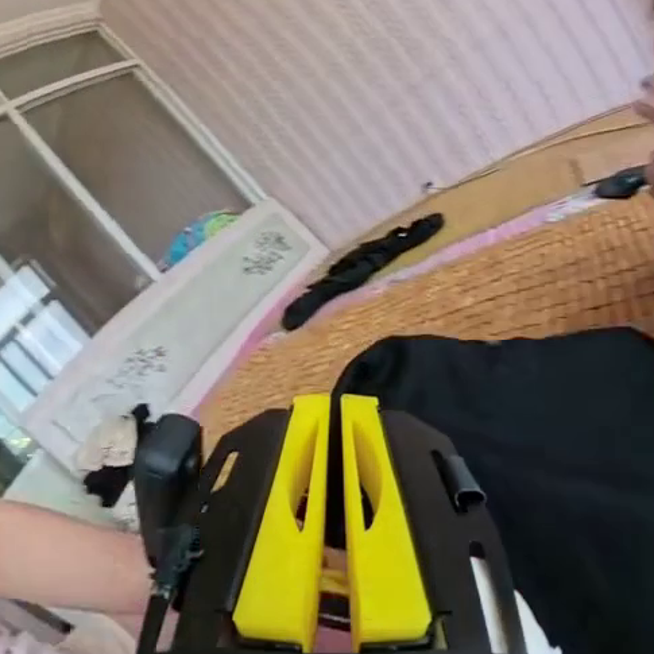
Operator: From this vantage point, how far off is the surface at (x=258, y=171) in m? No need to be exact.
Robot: 2.2 m or so.
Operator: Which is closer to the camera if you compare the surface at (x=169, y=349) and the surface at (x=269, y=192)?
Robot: The surface at (x=169, y=349) is nearer the lens.
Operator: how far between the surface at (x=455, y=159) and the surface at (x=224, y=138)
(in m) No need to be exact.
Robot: Best guess: 1.4 m.
